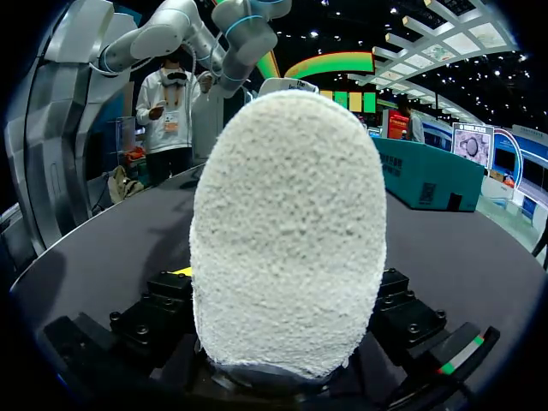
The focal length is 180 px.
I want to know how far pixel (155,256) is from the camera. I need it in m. 0.16 metres
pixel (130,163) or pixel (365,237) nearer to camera pixel (365,237)
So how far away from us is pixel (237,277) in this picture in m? 0.05 metres
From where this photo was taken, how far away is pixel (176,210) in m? 0.27 metres
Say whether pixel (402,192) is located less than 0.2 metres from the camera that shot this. no
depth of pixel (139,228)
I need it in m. 0.21 metres
